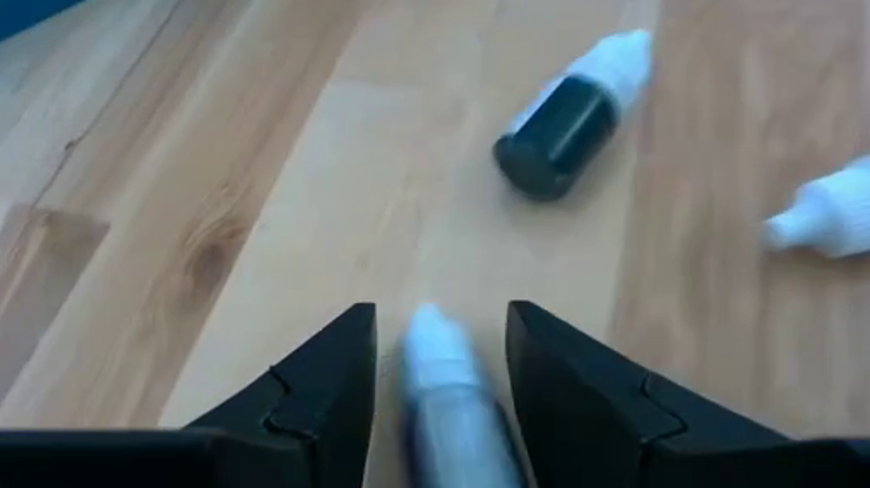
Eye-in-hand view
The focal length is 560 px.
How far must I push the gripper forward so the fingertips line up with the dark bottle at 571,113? Approx. 2.6 cm
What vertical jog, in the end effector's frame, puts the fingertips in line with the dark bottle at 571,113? Up: 3.9 cm
